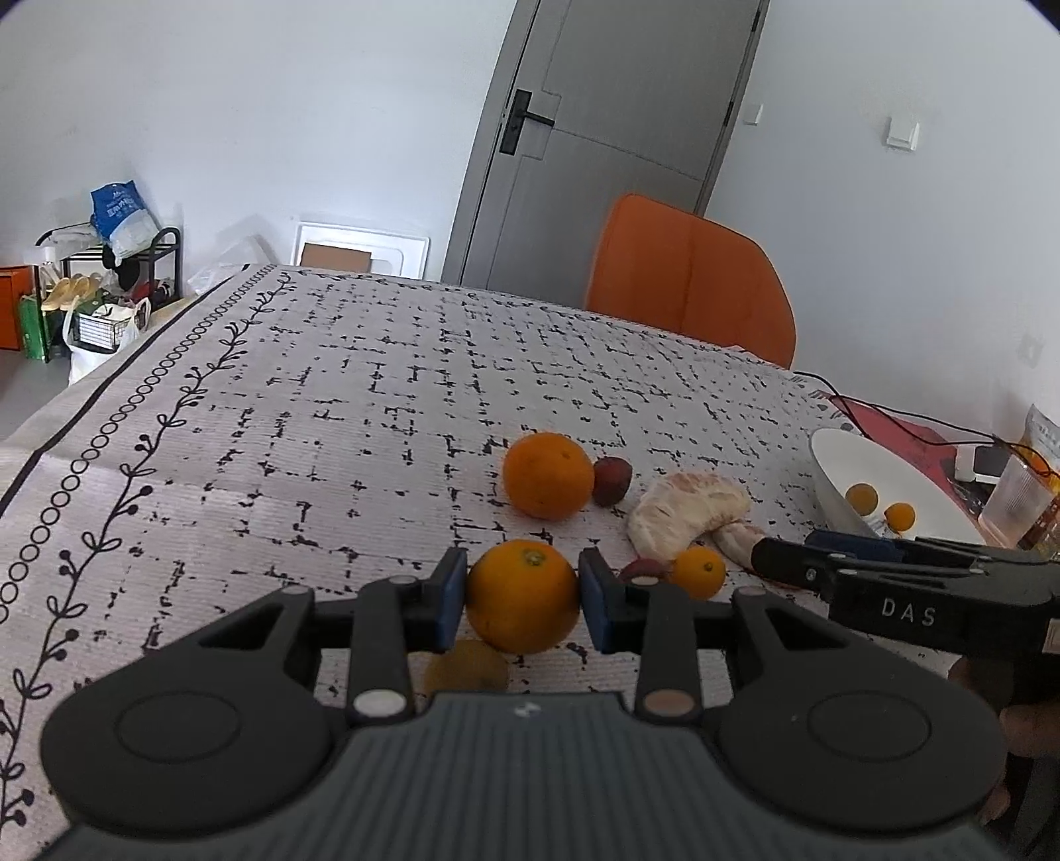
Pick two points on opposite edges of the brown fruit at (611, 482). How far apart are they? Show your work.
True span ≈ 2.6 cm
Opposite edges: (611, 506), (613, 457)
Span in pixels = √((613 − 611)² + (506 − 457)²) = 49 px
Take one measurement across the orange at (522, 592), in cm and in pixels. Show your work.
True span ≈ 3.3 cm
Opposite edges: (522, 539), (522, 654)
Span in pixels = 654 − 539 = 115 px
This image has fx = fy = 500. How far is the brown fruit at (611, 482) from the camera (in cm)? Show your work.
Depth = focal length × true span ÷ span in pixels = 500 × 2.6 ÷ 49 = 26.5 cm
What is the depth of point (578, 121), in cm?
140.5
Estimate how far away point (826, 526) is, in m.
0.296
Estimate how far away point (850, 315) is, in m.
1.011
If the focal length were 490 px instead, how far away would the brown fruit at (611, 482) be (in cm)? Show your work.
Depth = focal length × true span ÷ span in pixels = 490 × 2.6 ÷ 49 = 26.0 cm
